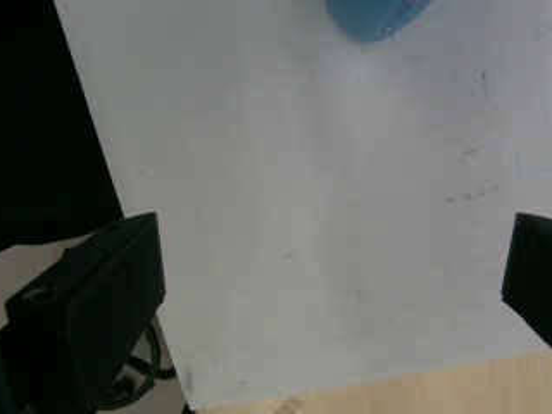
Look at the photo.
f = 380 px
I'd like the distance from the camera to the spot at pixel [485, 216]. Roughly is fine.
Answer: approx. 0.23 m
Report the depth value at the spot at pixel [532, 311]. Roughly is fine.
Answer: approx. 0.08 m
Between the spot at pixel [309, 356] and the spot at pixel [497, 128], what's closest to the camera?
Answer: the spot at pixel [497, 128]
the spot at pixel [38, 102] further from lens than the spot at pixel [278, 147]
Answer: yep
From this vantage point, how far off is the spot at pixel [499, 106]? Roughly is fine.
Answer: approx. 0.21 m
what is distance between the spot at pixel [38, 102] and the spot at pixel [485, 216]
Roughly is fine.
Answer: approx. 0.41 m
